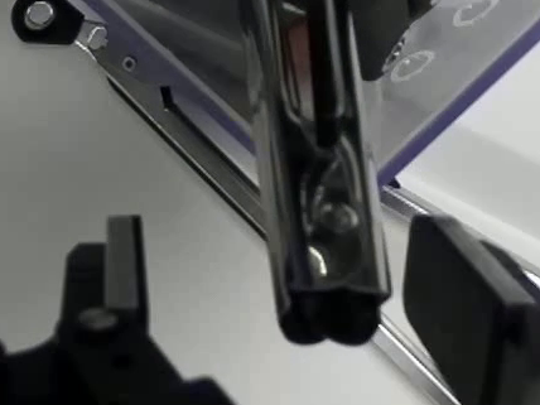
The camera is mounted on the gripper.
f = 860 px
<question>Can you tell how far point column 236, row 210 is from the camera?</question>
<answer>37.3 cm.</answer>
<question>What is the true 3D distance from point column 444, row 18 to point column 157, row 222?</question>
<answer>14.4 cm.</answer>
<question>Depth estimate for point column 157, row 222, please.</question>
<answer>37.8 cm.</answer>
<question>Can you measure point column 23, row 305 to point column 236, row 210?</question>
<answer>11.5 cm.</answer>
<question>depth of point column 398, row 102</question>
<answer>34.9 cm.</answer>
